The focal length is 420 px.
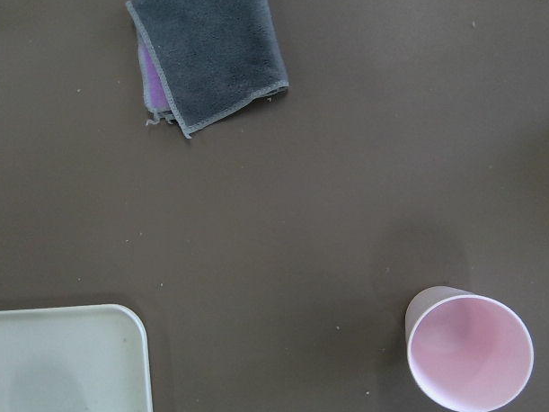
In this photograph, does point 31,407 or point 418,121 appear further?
point 31,407

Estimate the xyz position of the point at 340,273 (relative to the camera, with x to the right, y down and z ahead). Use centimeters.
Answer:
(5.7, 5.8, 36.0)

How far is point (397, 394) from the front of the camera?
1.157ft

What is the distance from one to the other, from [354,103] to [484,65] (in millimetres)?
110

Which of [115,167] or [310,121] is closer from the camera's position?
[310,121]

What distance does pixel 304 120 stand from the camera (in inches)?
14.36

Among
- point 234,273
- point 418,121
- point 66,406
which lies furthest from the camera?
point 66,406

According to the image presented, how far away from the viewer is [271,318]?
0.370m

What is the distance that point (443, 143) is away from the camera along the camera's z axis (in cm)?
34.6

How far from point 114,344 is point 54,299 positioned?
76 mm

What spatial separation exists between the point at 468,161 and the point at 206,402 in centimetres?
31.2

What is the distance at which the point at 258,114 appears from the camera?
14.63 inches

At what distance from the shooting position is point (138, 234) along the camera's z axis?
0.390 m

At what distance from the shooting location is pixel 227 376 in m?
0.376

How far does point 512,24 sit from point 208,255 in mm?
323

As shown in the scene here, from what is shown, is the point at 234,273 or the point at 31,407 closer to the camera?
the point at 234,273

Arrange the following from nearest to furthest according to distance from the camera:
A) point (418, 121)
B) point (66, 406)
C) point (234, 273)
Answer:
point (418, 121), point (234, 273), point (66, 406)

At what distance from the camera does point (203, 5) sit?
36.8 cm

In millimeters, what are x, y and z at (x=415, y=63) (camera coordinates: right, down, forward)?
(119, -120, 349)

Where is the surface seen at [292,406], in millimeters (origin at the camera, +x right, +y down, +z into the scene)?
(16, 176, 367)

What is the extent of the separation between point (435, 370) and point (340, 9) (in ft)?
1.002

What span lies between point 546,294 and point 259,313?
239 mm

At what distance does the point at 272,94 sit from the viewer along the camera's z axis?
366 mm
